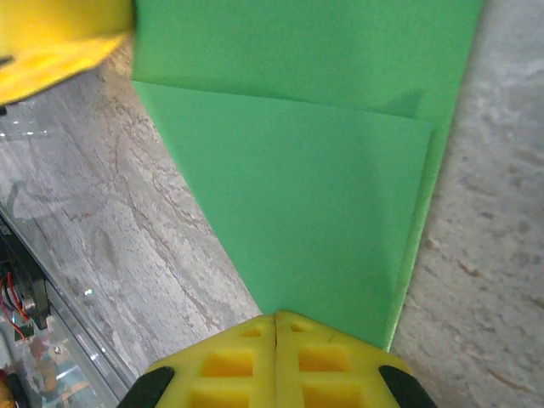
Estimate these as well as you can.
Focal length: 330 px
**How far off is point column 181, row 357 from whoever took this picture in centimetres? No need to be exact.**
7 cm.

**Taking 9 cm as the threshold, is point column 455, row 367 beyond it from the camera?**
No.

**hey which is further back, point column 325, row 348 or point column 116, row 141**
Point column 116, row 141.

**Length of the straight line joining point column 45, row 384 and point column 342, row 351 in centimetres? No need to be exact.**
51 cm.

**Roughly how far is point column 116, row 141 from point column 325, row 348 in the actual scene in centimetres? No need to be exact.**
11 cm.

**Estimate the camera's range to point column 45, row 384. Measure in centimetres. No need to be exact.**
43 cm.

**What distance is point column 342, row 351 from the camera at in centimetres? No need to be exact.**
7 cm.

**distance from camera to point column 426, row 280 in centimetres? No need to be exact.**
6 cm.

